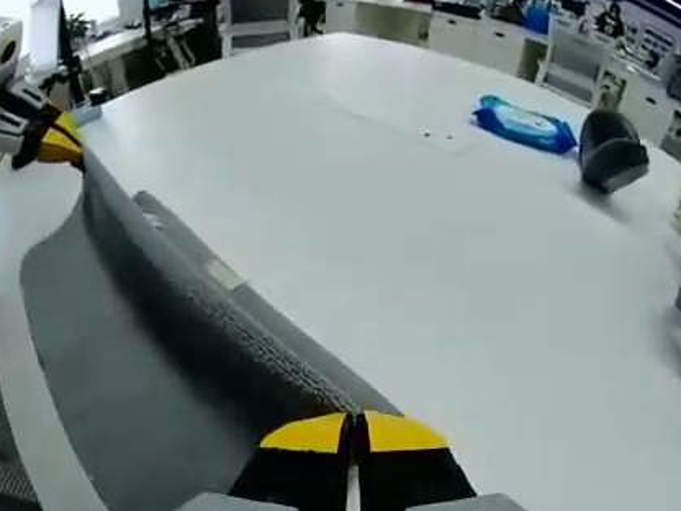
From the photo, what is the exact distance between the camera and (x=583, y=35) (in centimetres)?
204.9

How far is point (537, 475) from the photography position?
0.162 meters

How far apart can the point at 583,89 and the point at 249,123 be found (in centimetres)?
248.0

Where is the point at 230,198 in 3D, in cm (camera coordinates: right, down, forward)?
(-11.6, -5.9, 34.8)

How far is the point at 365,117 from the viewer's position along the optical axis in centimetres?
50.2

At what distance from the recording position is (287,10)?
1852 mm

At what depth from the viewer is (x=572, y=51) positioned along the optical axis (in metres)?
1.751

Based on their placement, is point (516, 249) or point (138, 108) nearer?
point (516, 249)

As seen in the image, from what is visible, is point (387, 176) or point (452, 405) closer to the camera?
point (452, 405)

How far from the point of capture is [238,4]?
1.638m

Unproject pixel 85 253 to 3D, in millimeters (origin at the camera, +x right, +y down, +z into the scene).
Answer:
(-260, -3, 284)

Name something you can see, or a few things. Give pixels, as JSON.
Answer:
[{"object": "towel", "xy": [189, 312]}]

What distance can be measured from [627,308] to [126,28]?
11.884 feet

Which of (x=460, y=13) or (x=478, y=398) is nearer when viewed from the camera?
(x=478, y=398)

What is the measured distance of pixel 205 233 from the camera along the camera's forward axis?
311 mm

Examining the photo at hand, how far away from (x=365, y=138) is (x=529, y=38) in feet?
8.221

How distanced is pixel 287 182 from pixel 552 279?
0.949ft

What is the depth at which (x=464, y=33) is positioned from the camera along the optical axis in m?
2.173
